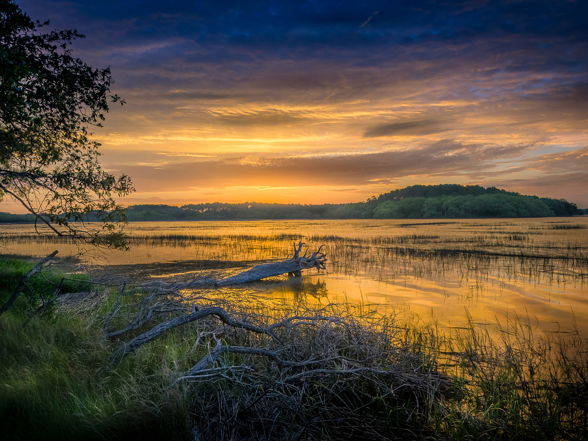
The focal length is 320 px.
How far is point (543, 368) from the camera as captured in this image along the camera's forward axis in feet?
18.4

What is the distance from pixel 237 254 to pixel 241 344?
2043 cm

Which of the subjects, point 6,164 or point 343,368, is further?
point 6,164

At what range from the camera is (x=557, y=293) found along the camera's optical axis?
37.5ft

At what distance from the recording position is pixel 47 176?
720cm

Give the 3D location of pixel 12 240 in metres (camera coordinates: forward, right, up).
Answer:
(35.88, -31.12, -2.23)

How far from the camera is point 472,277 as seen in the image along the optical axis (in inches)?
569

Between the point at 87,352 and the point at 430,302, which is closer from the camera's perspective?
the point at 87,352

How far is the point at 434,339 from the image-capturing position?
21.6 ft

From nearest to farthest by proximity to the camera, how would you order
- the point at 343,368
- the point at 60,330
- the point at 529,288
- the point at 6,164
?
1. the point at 343,368
2. the point at 60,330
3. the point at 6,164
4. the point at 529,288

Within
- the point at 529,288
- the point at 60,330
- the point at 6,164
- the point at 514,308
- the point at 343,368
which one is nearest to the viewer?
the point at 343,368

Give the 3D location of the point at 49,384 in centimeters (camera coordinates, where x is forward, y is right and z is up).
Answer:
(407, -308, -206)

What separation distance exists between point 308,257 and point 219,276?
5552mm

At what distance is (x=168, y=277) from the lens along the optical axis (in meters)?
15.1

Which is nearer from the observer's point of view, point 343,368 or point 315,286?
point 343,368

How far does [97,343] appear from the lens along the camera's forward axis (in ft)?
16.5

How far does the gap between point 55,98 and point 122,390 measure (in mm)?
6520

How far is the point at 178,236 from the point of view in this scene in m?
40.8

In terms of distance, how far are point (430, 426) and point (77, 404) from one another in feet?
13.5

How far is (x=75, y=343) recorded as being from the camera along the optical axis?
5288 mm

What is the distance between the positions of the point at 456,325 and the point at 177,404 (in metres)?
7.16

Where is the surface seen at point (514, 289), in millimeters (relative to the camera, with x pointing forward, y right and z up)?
(12230, 8513, -2656)

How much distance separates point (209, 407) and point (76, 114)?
24.1ft
